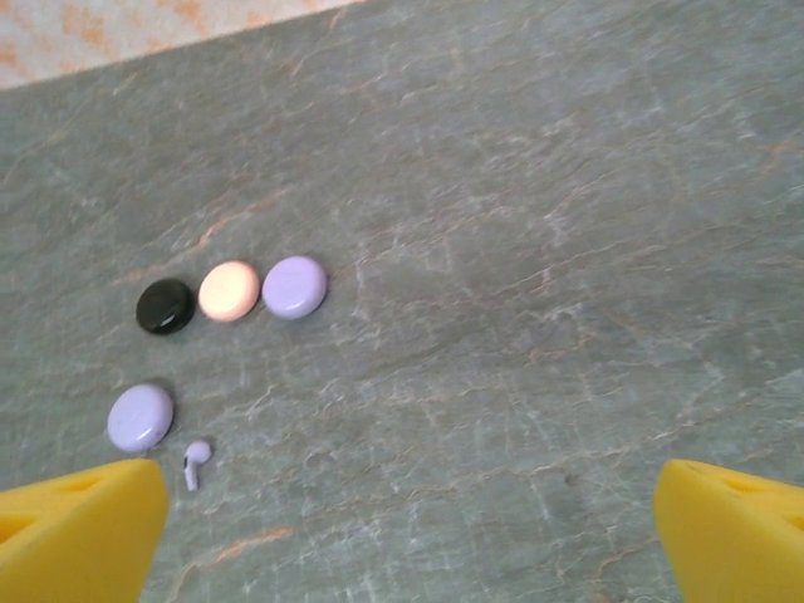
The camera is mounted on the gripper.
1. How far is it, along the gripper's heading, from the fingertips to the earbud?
The earbud: 0.191 metres.
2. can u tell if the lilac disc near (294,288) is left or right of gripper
The answer is left.
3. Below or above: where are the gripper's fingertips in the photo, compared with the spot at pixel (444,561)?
The gripper's fingertips appear above the spot at pixel (444,561) in the photo.
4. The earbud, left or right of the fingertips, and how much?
0.146 metres left, approximately.
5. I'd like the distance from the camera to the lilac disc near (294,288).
It's 0.364 metres away.
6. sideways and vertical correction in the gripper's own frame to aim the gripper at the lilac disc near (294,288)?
Move 0.084 metres left and 0.081 metres down.
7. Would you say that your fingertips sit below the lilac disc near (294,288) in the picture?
Yes.
